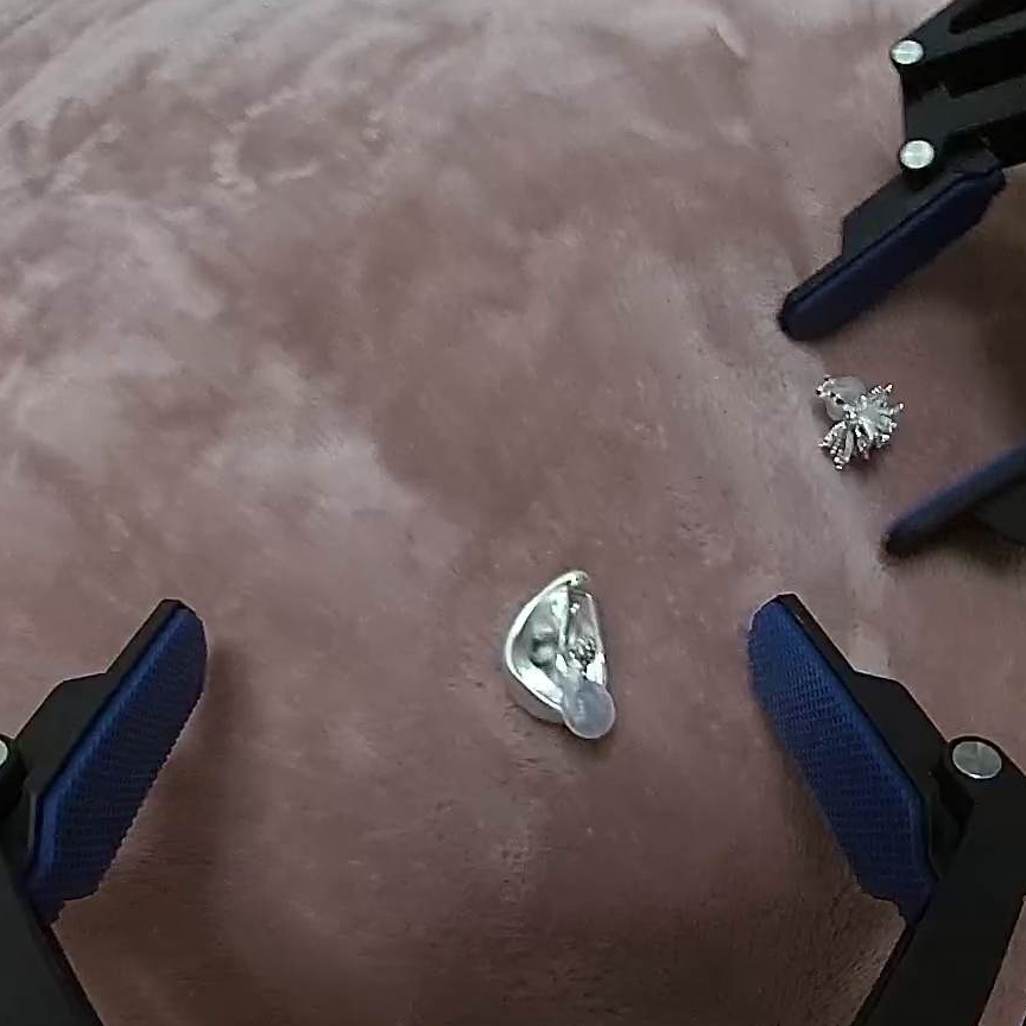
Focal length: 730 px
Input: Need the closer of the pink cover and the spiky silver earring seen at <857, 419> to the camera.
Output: spiky silver earring
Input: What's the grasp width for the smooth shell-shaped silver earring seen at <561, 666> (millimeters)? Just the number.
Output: 17
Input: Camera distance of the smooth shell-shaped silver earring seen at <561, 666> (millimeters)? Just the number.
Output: 113
